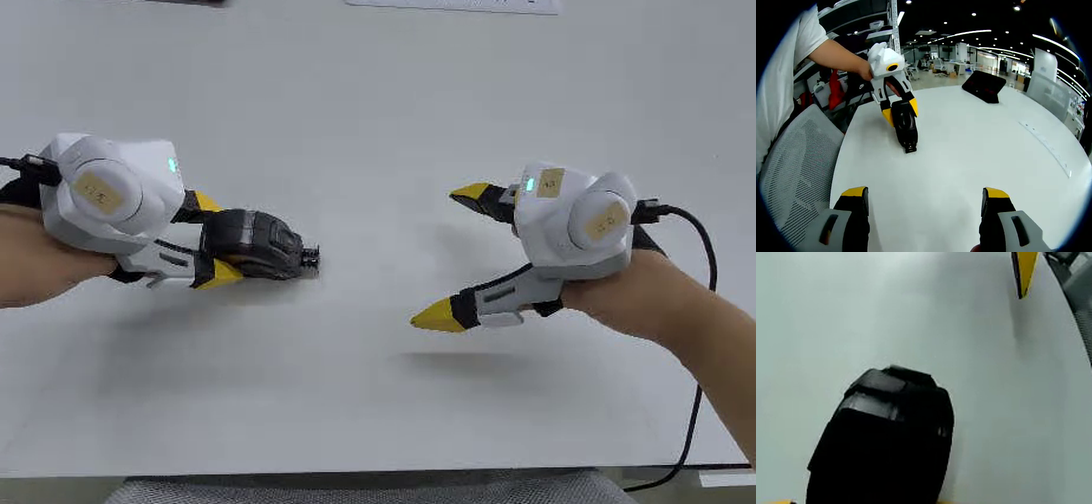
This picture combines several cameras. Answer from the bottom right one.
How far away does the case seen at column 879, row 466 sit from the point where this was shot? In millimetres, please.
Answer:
72 millimetres
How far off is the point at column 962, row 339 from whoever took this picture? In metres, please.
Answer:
0.242 metres
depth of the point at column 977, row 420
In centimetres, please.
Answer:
19.6 centimetres
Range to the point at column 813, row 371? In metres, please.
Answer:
0.195 metres
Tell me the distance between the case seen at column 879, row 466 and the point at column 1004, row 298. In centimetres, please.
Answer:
27.9 centimetres
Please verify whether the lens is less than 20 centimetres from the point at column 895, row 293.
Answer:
No
